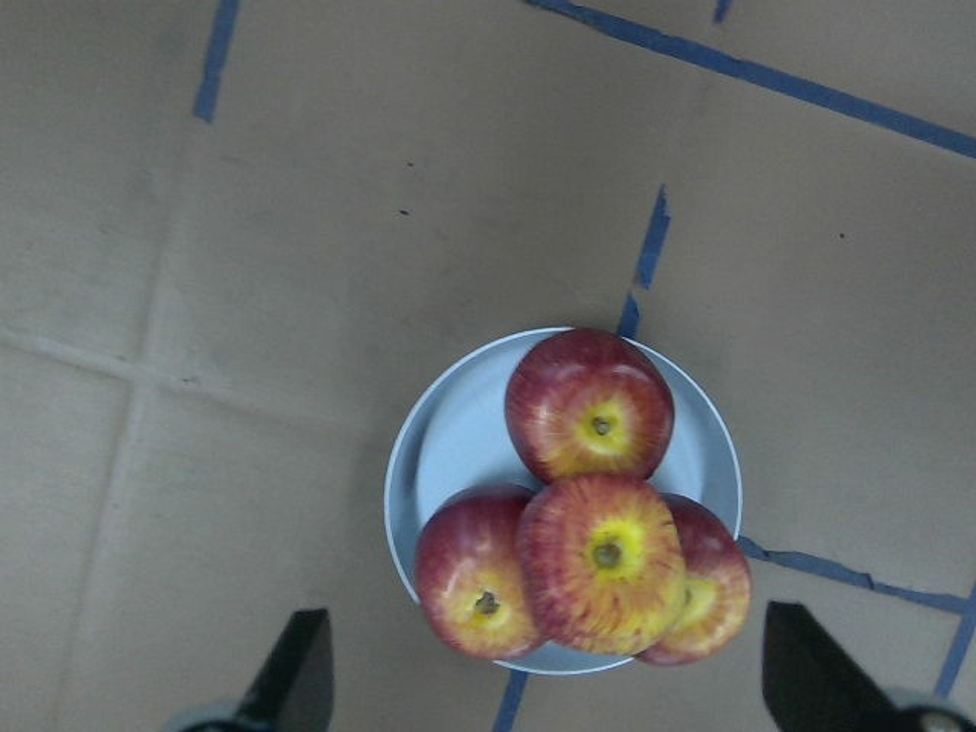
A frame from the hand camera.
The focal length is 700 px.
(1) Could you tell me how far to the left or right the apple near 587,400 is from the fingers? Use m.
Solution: 0.029 metres right
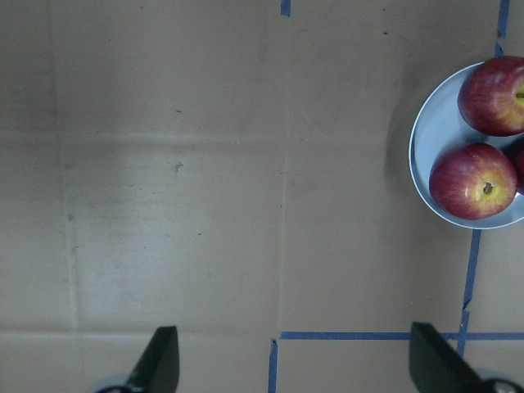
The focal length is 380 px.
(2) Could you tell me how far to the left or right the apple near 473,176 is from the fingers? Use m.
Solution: 0.191 metres right
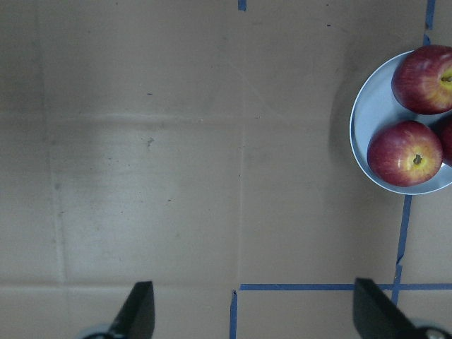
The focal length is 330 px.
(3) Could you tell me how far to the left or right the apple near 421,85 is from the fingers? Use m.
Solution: 0.200 metres right
